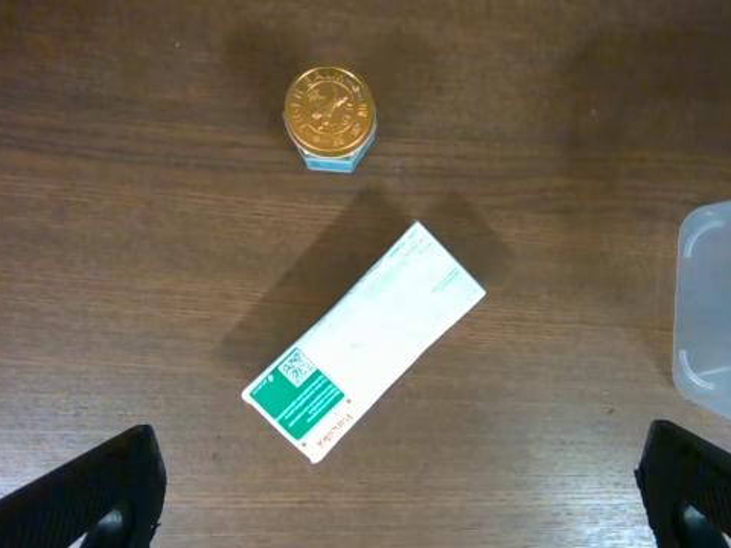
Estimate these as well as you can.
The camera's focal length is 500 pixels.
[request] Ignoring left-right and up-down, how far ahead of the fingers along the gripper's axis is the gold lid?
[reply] 15.7 centimetres
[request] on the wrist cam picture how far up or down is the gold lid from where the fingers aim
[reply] up 4.3 centimetres
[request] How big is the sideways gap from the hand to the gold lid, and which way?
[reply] left 3.4 centimetres
